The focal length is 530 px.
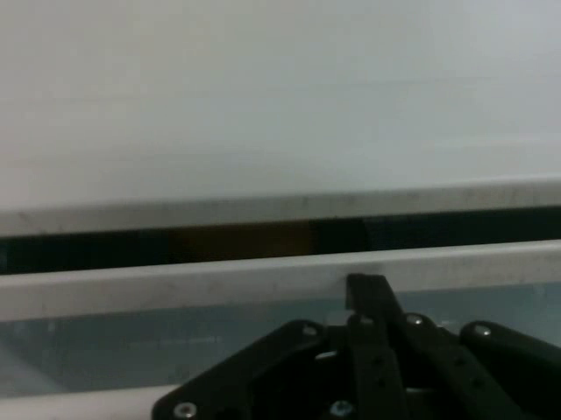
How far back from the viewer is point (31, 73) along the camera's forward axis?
8.88 inches

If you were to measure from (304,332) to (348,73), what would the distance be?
135mm

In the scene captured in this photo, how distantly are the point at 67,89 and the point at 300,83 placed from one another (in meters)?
0.097

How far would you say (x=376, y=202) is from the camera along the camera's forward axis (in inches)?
7.79

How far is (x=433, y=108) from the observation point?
220mm

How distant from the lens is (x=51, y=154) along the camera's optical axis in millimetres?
202

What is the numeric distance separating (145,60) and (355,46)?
0.093 metres

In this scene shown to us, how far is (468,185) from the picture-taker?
19.9cm

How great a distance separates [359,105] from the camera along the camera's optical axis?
221 millimetres

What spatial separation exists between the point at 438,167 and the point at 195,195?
0.304ft

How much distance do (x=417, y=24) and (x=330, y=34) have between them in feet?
0.136

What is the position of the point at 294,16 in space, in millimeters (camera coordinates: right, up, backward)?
(6, 91, -249)

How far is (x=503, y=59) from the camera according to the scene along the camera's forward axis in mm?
238

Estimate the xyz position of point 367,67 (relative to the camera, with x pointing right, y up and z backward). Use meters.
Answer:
(0.038, 0.062, -0.233)

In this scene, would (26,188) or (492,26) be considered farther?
(492,26)

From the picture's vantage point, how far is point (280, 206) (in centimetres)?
19.6

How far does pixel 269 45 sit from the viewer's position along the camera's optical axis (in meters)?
0.239

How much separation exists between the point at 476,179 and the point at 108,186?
0.136 meters

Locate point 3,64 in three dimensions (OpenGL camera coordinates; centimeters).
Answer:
(-11.8, 6.2, -22.8)
